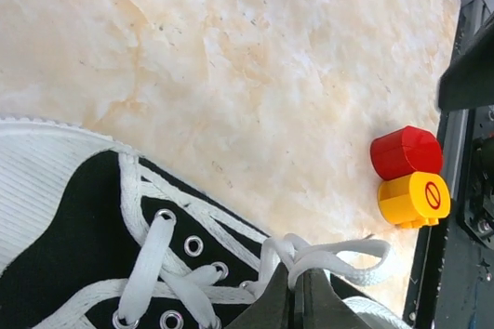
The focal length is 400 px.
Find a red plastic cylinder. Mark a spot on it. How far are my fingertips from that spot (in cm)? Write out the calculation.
Where the fingertips would meet: pixel (300, 270), depth ≈ 14.9 cm
Red plastic cylinder: pixel (407, 151), depth ≈ 32.2 cm
Forward = object depth - fingertip depth = 32.2 - 14.9 = 17.3 cm
Right of the fingertips ≈ 8.6 cm
Down from the fingertips ≈ -7.3 cm
Total distance = √(forward² + right² + down²) = √(17.3² + 8.6² + (-7.3)²) = 20.7 cm
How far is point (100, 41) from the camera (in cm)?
20.1
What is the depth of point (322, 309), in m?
0.10
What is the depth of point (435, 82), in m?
0.45
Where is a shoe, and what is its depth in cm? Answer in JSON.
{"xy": [51, 225], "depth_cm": 13.6}
